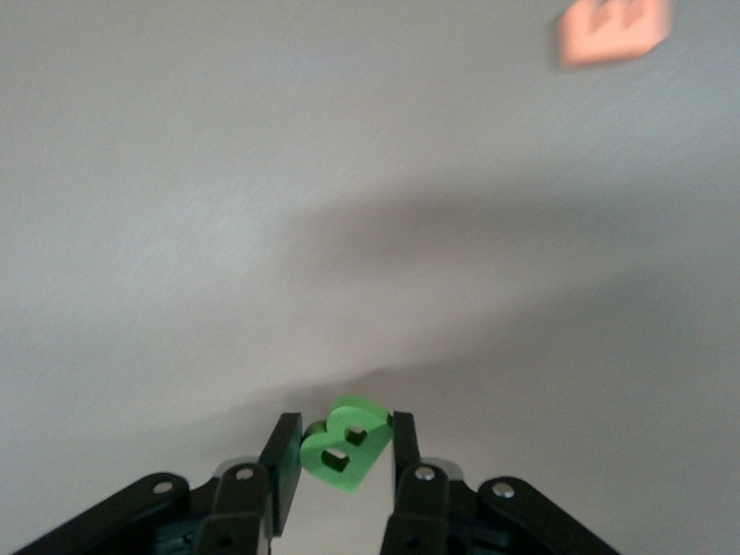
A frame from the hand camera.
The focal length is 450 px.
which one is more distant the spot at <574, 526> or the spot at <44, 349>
The spot at <44, 349>
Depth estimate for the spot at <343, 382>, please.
About 18.7cm
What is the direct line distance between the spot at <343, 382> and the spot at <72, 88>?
About 15.8cm
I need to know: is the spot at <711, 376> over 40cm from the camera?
No
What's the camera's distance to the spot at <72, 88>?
About 17.2cm
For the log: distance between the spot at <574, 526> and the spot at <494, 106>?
About 14.1cm
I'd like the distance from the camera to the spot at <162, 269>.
About 18.2cm
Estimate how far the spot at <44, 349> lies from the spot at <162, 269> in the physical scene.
About 6.3cm
